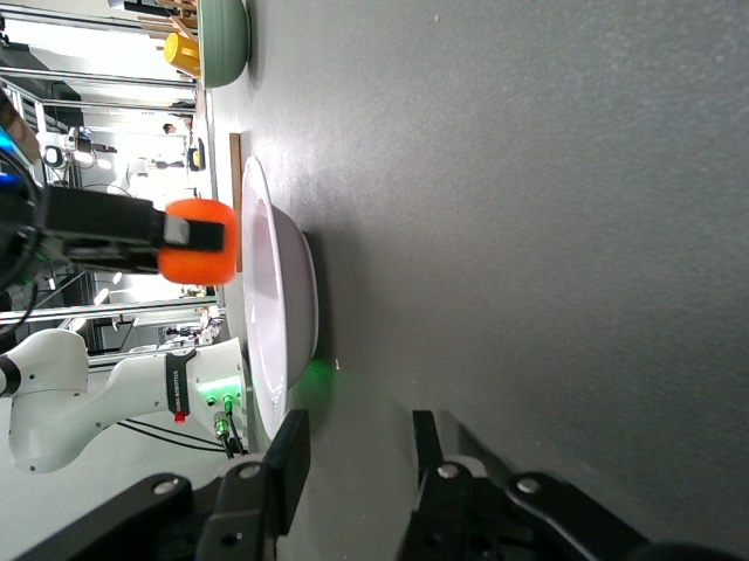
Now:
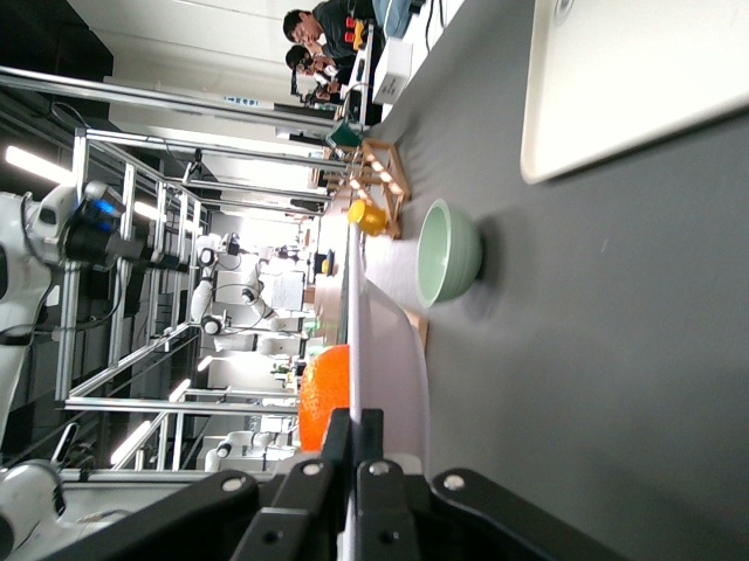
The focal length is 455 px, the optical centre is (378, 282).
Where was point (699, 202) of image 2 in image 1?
out of view
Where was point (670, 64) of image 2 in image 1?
out of view
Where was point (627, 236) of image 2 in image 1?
out of view
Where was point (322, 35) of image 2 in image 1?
out of view
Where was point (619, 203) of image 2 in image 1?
out of view
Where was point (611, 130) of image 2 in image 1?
out of view
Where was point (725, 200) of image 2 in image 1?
out of view
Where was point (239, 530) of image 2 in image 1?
on the gripper
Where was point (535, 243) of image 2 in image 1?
out of view
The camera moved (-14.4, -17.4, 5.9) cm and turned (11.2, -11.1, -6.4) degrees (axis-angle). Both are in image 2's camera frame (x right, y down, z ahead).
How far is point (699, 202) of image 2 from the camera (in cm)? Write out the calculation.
Same point in image 1: out of view, so can't triangulate
Depth: about 26.1 cm
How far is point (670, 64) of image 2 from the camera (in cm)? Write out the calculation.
Same point in image 1: out of view, so can't triangulate
Depth: about 28.8 cm
